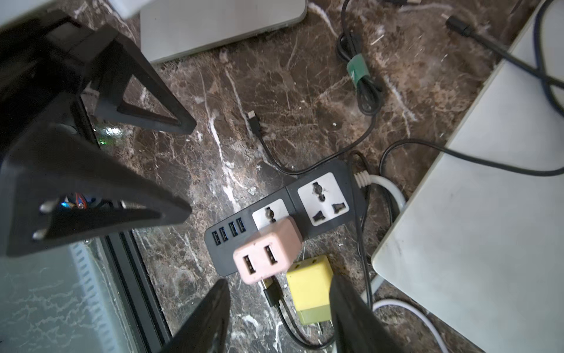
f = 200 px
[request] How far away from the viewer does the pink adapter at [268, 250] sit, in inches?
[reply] Around 5.4 in
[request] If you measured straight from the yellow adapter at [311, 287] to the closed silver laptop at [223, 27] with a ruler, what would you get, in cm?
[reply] Around 26.4 cm
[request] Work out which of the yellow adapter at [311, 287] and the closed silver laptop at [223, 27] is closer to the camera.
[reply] The yellow adapter
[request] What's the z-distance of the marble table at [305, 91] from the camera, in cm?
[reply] Around 20.3 cm
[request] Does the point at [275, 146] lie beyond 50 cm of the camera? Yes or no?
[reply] No
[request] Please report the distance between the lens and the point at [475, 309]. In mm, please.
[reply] Around 150 mm
